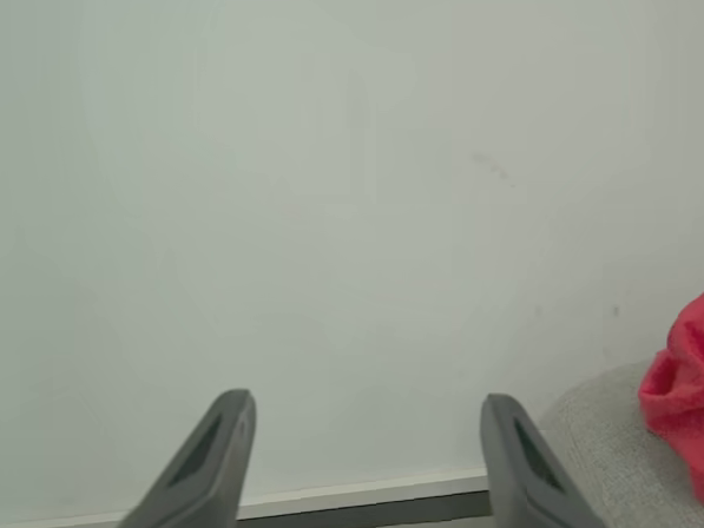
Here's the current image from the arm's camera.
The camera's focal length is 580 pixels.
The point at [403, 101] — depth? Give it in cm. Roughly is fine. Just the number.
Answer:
54
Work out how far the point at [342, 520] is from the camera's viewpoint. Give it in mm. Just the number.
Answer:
704
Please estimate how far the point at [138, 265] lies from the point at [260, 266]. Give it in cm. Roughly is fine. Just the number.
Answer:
12
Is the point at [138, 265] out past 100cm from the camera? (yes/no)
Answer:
no
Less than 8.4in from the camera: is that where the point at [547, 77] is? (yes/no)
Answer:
no
